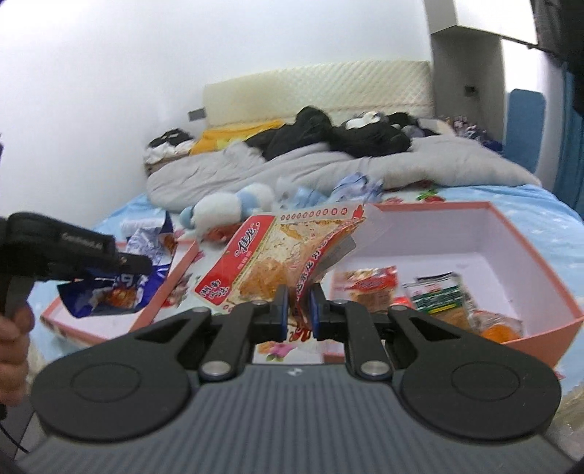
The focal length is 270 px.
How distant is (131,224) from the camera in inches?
30.36

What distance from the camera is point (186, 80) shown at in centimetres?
197.7

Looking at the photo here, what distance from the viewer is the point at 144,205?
3.418 feet

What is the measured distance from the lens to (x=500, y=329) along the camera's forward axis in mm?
255

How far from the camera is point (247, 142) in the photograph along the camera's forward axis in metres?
1.393

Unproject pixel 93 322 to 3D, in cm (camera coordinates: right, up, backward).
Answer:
(-43.4, -20.8, -43.2)

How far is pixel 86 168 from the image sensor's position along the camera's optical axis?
1302mm

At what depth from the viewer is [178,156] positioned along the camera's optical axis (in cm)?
188.1

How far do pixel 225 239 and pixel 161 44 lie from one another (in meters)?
2.274

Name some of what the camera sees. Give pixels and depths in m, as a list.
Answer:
- open pink box (529, 255): 0.293 m

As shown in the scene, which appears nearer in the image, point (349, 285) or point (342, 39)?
point (349, 285)

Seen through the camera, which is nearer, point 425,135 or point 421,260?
point 421,260

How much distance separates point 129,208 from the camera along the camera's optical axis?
104.2 centimetres

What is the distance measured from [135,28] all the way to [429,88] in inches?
96.83

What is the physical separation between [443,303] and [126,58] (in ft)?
7.859

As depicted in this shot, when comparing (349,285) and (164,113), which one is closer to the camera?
(349,285)

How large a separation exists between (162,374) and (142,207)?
116.8 cm

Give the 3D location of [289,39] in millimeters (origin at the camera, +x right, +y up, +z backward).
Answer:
(-55, 1460, -1757)
